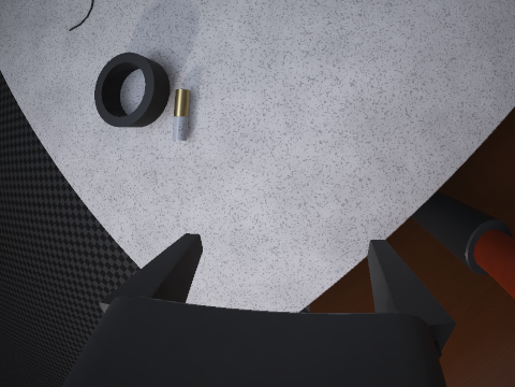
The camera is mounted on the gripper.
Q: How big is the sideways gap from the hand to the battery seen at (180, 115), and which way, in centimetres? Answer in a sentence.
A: The lateral offset of the battery seen at (180, 115) from the gripper fingertips is 16.3 cm left.
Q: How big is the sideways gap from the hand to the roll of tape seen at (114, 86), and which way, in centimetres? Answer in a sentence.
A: The lateral offset of the roll of tape seen at (114, 86) from the gripper fingertips is 27.8 cm left.
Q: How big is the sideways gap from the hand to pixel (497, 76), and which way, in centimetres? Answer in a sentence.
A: The lateral offset of pixel (497, 76) from the gripper fingertips is 29.2 cm right.
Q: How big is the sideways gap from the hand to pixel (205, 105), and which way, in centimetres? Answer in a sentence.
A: The lateral offset of pixel (205, 105) from the gripper fingertips is 13.4 cm left.
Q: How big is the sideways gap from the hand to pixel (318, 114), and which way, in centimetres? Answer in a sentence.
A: The lateral offset of pixel (318, 114) from the gripper fingertips is 2.0 cm right.
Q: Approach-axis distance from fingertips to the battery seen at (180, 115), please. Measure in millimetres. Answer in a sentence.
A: For the fingertips to be even with the battery seen at (180, 115), the arm must advance 273 mm.
